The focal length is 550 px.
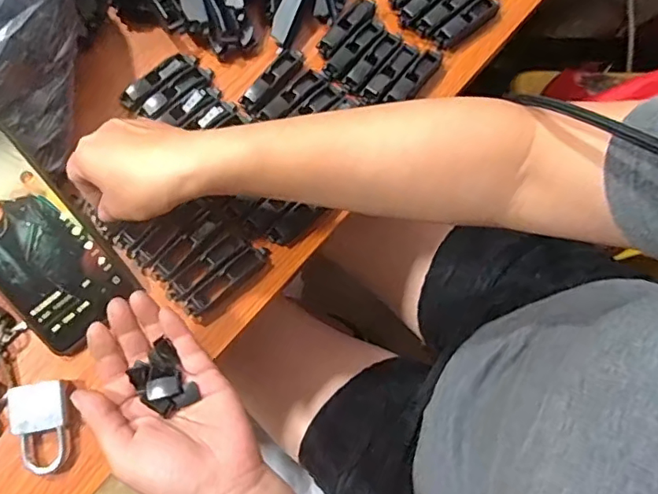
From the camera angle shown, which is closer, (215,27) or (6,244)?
(6,244)

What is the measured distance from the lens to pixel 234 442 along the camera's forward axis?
31.8 cm

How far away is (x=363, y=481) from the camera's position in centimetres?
50.6

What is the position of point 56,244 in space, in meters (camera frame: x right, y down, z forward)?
(-0.199, -0.002, 0.377)

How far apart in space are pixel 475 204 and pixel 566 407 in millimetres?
116

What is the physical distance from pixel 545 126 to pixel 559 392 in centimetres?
13.5

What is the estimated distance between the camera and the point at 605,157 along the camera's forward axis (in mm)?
277

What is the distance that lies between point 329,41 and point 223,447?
1.104 feet

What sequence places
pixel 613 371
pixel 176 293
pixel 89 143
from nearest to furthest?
1. pixel 613 371
2. pixel 89 143
3. pixel 176 293

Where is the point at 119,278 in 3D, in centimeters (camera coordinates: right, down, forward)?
(-15.9, 2.4, 39.8)

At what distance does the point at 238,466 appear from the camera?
0.311 m

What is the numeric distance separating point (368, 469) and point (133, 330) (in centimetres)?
27.2

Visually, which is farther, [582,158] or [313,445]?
[313,445]

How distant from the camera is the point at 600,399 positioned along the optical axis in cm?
26.5

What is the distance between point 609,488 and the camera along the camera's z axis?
0.244 meters

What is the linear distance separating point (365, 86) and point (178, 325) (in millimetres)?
252

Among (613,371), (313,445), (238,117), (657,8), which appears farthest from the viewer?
(657,8)

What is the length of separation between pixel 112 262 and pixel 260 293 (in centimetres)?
11.5

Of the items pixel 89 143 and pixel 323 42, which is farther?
pixel 323 42

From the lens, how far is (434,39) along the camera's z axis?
49.1 cm

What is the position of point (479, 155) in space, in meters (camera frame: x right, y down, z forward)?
(0.081, -0.051, 0.313)

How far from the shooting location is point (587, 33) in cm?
111.9

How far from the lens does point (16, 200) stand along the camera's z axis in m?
0.366
